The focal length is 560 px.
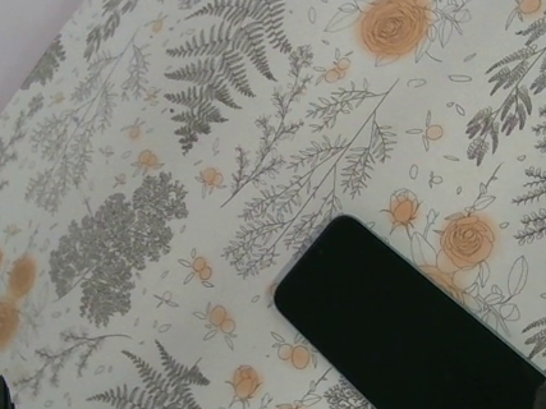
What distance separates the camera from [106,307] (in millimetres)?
387

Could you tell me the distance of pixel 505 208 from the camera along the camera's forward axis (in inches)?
11.54

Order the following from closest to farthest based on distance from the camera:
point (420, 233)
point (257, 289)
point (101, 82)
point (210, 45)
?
point (420, 233), point (257, 289), point (210, 45), point (101, 82)

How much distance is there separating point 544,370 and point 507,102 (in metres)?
0.14

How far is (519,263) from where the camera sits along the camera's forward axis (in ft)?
0.93

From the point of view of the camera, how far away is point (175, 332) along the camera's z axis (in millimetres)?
359

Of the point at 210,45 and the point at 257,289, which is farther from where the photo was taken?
the point at 210,45

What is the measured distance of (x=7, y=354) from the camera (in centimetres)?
41.7

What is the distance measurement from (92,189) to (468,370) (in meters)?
0.29

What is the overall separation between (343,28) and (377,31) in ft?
0.08

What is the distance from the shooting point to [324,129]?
1.146 feet

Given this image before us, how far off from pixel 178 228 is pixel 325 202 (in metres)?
0.11

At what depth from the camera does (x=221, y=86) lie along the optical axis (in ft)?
1.28

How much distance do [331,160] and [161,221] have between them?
0.13 metres

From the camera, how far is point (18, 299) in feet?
1.40

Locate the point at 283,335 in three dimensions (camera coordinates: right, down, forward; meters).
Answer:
(0.006, 0.078, 0.328)

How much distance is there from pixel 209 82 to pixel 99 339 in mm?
198

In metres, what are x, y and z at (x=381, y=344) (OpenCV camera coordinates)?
(0.057, 0.074, 0.293)

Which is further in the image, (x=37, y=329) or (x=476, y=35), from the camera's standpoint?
(x=37, y=329)

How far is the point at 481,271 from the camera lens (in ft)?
0.95

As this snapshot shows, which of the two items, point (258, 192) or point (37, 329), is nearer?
point (258, 192)

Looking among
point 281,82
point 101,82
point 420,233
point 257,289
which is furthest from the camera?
point 101,82

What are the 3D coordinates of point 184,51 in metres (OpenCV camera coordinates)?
(-0.066, -0.114, 0.414)
